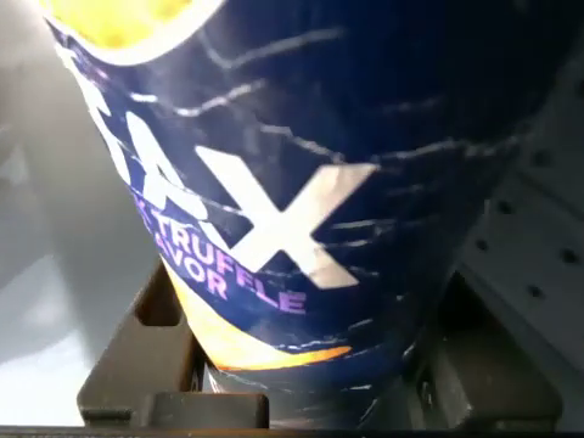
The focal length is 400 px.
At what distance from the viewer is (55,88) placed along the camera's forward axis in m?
0.271

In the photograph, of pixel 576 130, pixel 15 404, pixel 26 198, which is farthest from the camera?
pixel 26 198

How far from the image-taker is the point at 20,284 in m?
0.180

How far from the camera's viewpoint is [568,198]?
4.89 inches

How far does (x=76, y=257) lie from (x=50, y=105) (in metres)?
0.134

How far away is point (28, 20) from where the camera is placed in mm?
336

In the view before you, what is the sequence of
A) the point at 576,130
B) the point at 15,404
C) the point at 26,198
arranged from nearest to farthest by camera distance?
the point at 576,130 → the point at 15,404 → the point at 26,198

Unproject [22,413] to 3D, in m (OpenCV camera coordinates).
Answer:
(-0.105, 0.075, 0.147)

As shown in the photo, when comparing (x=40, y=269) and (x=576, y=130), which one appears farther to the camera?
(x=40, y=269)

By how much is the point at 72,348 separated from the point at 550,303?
18.7cm

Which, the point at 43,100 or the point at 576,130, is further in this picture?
the point at 43,100

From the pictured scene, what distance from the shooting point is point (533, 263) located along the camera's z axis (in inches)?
5.76

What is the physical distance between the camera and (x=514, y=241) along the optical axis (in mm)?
149

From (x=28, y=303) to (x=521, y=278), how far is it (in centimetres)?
20.7

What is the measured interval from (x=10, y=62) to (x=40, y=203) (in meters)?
0.165

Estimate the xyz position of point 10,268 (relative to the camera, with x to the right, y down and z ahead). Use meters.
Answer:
(-0.138, 0.024, 0.185)

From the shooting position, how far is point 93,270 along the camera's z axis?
0.183 meters

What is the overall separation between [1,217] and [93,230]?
0.056 m

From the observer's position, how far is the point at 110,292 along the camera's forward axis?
0.176 meters

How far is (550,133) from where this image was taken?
119mm

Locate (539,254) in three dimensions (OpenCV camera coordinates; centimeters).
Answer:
(8.5, 1.2, 14.2)

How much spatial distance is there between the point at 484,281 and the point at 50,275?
0.642ft
